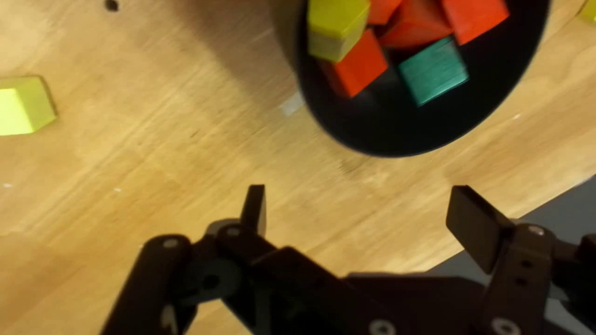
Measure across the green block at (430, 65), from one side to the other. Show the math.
Real size ≈ 3.8 cm
Opposite edges: (422, 49), (445, 92)
Size in pixels = √((445 - 422)² + (92 - 49)²) = 49 px
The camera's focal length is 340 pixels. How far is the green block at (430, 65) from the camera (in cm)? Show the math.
Distance from the camera = focal length · real size / size in pixels = 340 · 3.8 / 49 = 26.4 cm
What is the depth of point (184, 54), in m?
0.266
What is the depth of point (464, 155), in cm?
36.3
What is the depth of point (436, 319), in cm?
8.0
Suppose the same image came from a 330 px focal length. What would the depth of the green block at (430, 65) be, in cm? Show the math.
Distance from the camera = focal length · real size / size in pixels = 330 · 3.8 / 49 = 25.6 cm
